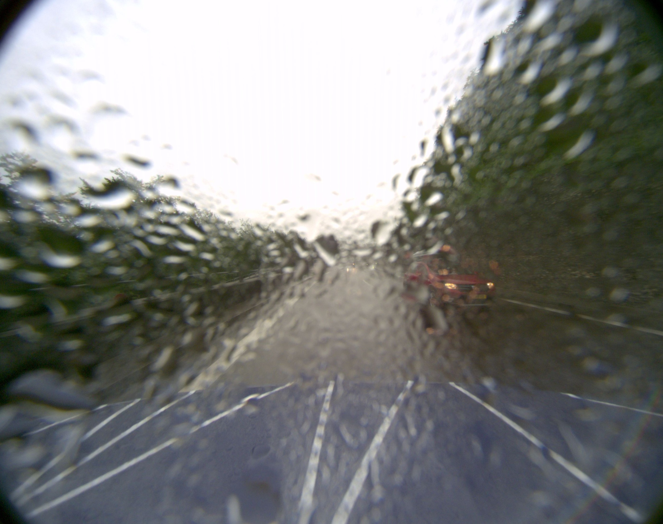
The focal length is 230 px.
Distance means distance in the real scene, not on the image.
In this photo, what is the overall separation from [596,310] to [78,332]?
11305mm

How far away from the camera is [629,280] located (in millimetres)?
6215

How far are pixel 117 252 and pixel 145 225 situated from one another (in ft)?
18.4

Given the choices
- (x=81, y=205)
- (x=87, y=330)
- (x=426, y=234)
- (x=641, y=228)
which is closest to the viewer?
(x=87, y=330)

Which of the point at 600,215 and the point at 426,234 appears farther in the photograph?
the point at 426,234

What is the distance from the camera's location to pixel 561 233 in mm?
8451

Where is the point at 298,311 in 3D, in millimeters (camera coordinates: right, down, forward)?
(-1174, 1614, 8063)

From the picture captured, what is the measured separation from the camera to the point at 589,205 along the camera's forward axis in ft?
25.4

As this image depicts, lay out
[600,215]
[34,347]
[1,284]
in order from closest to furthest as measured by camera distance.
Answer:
[34,347] → [600,215] → [1,284]

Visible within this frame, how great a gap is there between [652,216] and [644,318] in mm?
2734

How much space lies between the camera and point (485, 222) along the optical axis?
13.5 meters

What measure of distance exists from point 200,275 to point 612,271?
96.5 ft

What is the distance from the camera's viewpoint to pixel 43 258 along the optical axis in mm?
12921

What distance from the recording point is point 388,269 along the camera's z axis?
125 feet

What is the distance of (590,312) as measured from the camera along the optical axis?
6565mm

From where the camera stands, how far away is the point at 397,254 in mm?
34519

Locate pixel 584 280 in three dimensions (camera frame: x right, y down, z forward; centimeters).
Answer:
(789, 51, 729)

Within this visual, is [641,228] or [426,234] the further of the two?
[426,234]

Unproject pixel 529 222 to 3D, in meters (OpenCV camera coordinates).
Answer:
(8.62, -1.84, 10.23)

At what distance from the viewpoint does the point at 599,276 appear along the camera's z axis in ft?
22.7

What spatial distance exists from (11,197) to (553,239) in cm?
3376

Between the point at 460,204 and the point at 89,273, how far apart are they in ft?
86.6
